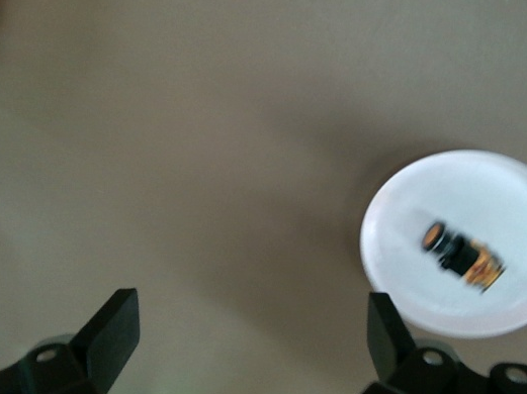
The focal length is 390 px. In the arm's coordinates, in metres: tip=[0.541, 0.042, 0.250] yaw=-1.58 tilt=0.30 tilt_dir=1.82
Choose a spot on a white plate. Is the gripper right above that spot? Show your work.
White plate: pixel (490, 197)
Going straight down, the gripper lands at: (341, 171)
Offset right in the image ≈ 0.139 m
Offset up in the image ≈ -0.015 m
Image right, in the arm's axes = (cos(yaw), sin(yaw)) = (cos(-1.58), sin(-1.58)) = (-0.009, -1.000)
Image up, in the arm's axes = (-sin(yaw), cos(yaw)) = (1.000, -0.009)
Move = offset right × image right + offset up × image up = 0.139 × (-0.009, -1.000) + (-0.015) × (1.000, -0.009) = (-0.016, -0.139) m
Goal = tip + move = (0.541, 0.042) + (-0.016, -0.139) = (0.525, -0.097) m
Length of the move = √((-0.016)² + (-0.139)²) = 0.140 m
Lined up (within 0.02 m)? 0.140 ≥ 0.02, so no
